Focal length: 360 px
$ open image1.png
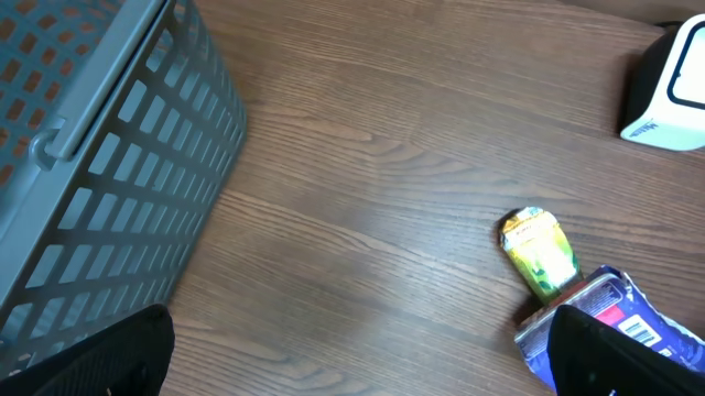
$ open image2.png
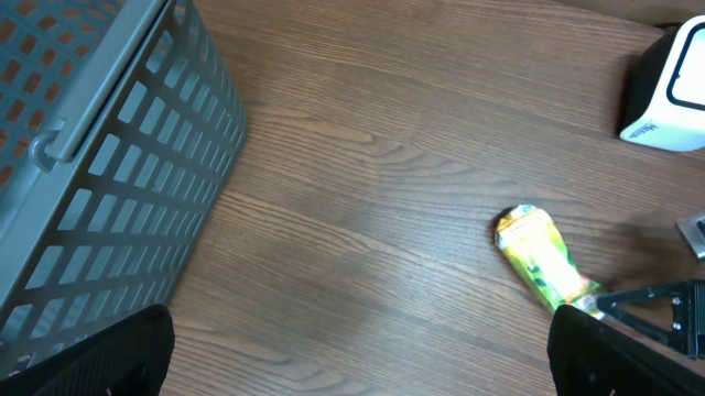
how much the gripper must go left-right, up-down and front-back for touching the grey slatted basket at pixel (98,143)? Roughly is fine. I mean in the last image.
Go 14 cm to the left, 1 cm up and 12 cm forward.
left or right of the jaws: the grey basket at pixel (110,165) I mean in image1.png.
Hmm, left.
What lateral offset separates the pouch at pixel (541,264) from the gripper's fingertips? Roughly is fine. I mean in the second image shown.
Estimate: 20 cm to the right.
